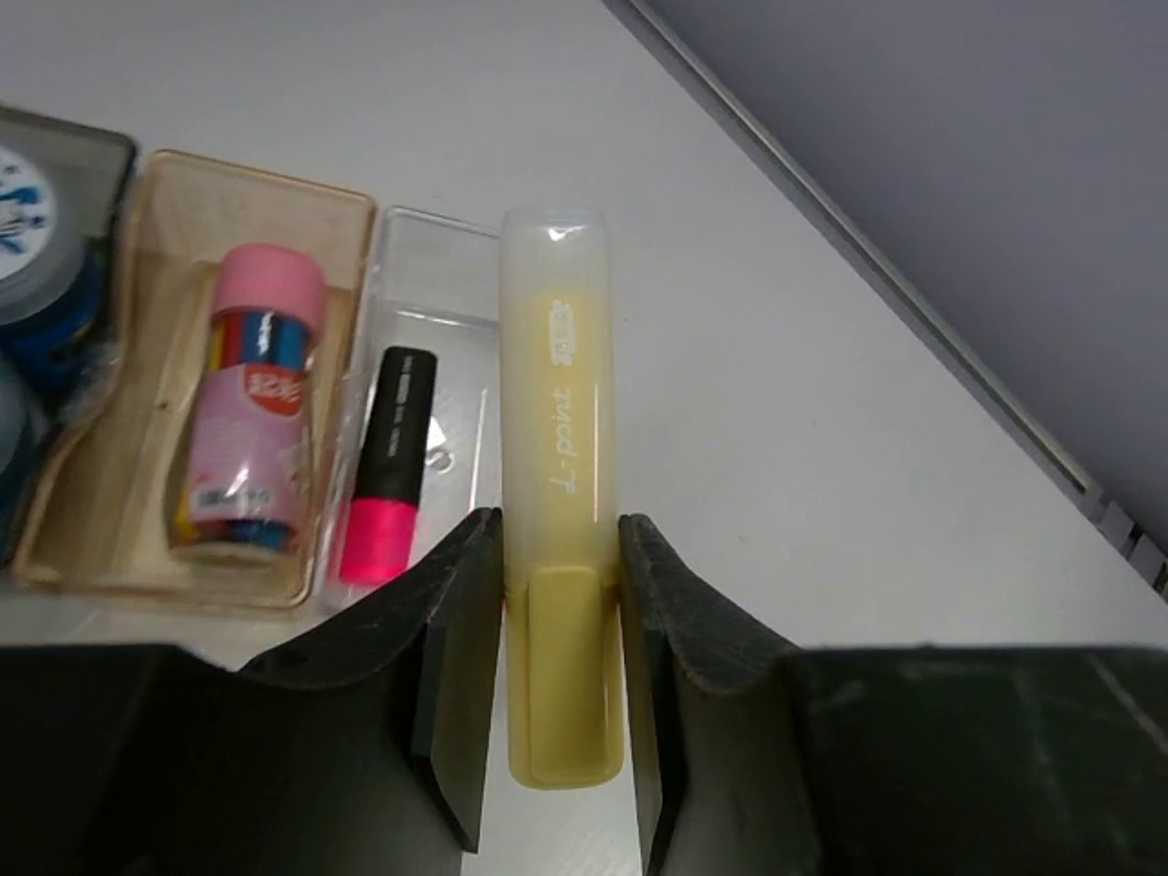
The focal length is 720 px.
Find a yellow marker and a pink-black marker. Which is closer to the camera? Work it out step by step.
Yellow marker: at (566, 701), depth: about 13.0 cm
Pink-black marker: at (387, 491), depth: about 28.5 cm
Comparison: 13.0 < 28.5
Answer: yellow marker
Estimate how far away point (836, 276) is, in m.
0.436
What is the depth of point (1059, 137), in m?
0.382
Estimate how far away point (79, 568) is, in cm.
25.2
